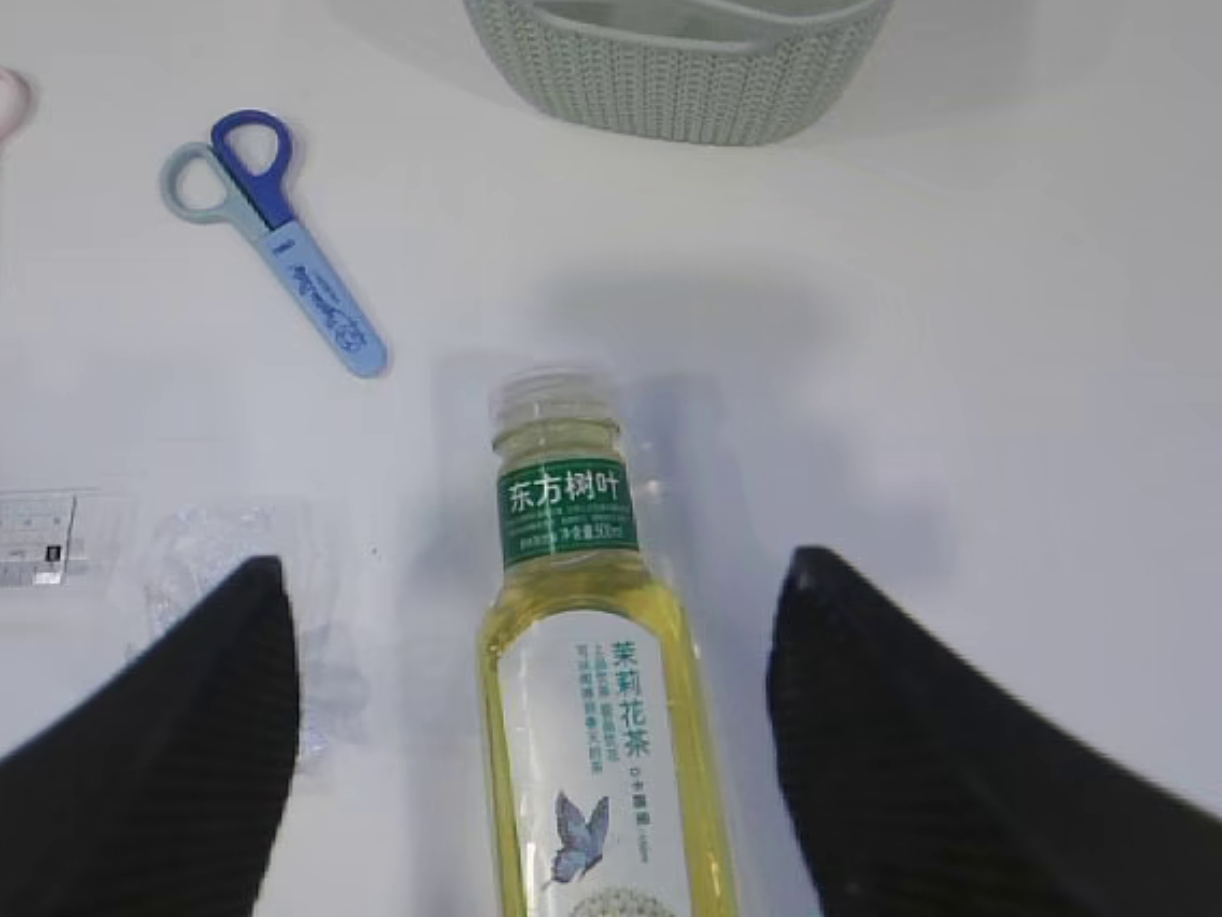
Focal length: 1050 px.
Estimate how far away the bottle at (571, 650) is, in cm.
28.6
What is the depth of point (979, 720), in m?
0.082
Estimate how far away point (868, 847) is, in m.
0.092
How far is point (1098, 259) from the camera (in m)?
0.369
